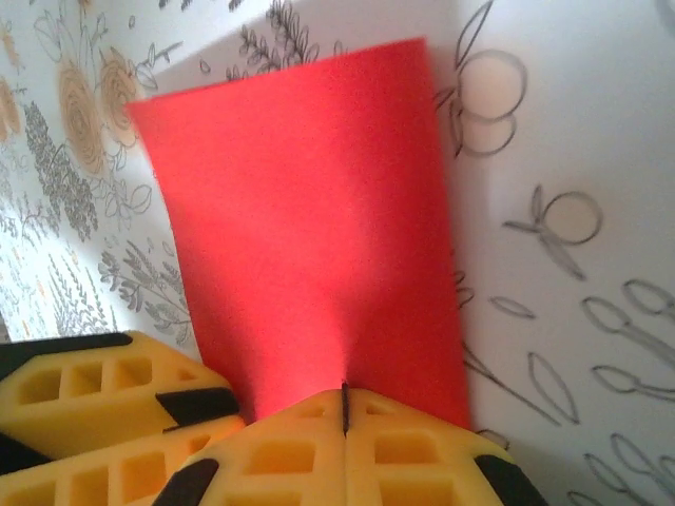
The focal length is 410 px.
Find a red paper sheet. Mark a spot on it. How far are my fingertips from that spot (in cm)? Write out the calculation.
Where the fingertips would meet: pixel (345, 409), depth ≈ 9.3 cm
Red paper sheet: pixel (301, 173), depth ≈ 8.1 cm
Ahead = object depth − fingertip depth = 8.1 − 9.3 = -1.2 cm
Right of the fingertips ≈ -0.9 cm
Down from the fingertips ≈ -5.1 cm
Straight-line distance = √(ahead² + right² + down²) = √((-1.2)² + (-0.9)² + (-5.1)²) = 5.3 cm
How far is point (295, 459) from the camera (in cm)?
7.2
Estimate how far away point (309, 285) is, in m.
0.091
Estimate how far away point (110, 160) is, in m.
0.149
